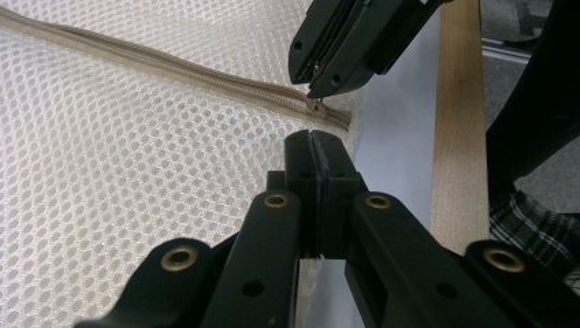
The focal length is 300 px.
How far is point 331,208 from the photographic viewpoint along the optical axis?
2.83 inches

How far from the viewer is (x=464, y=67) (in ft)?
0.54

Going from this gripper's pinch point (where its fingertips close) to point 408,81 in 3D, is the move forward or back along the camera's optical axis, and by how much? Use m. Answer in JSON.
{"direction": "forward", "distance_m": 0.034}

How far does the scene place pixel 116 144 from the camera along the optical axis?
0.375ft

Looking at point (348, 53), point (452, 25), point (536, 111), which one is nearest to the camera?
point (348, 53)

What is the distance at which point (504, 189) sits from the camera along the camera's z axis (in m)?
0.22

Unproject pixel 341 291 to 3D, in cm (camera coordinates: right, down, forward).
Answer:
(1.7, 4.2, 9.8)

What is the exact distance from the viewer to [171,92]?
0.407ft

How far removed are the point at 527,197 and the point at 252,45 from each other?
0.23 meters

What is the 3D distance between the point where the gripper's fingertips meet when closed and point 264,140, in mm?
24

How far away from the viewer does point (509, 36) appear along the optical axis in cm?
106.3

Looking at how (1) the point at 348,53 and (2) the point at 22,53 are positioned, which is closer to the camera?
(1) the point at 348,53

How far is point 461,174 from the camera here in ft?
0.44

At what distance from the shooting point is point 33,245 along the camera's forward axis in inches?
3.82

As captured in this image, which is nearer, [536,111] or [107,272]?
[107,272]

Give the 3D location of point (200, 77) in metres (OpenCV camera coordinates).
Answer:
(-0.038, -0.037, 0.127)

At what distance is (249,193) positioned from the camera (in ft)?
0.35

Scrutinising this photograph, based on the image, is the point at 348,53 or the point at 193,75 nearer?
the point at 348,53

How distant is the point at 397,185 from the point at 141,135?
0.338 ft

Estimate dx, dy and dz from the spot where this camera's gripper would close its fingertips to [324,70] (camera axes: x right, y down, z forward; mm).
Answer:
(2, -34, -12)

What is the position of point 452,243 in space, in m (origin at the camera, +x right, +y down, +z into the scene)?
(0.066, 0.032, 0.120)

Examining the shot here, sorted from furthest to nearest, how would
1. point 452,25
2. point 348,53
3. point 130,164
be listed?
point 452,25 → point 130,164 → point 348,53

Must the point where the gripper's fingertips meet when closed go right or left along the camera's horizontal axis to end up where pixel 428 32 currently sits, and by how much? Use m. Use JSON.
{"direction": "right", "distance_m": 0.066}

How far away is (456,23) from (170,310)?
209 millimetres

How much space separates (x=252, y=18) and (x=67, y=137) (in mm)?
99

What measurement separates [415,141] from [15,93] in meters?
0.17

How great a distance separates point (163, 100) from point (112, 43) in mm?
39
